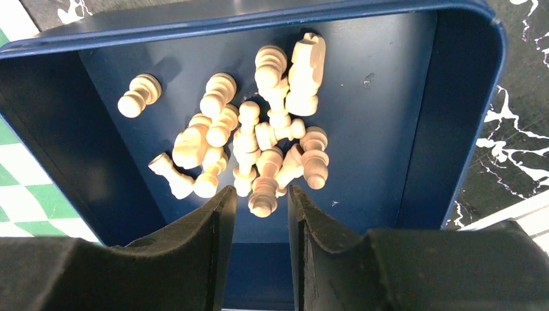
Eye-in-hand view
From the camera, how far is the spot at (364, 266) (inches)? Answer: I'd estimate 1.6 inches.
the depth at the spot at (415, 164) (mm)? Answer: Its depth is about 166 millimetres.
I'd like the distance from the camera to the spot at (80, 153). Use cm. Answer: The depth is 14.6 centimetres.
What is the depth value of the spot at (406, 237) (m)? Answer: 0.034 metres from the camera.
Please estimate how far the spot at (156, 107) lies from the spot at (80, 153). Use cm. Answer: About 4.7 centimetres, straight-line.
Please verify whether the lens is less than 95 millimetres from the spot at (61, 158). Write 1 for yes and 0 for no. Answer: 0
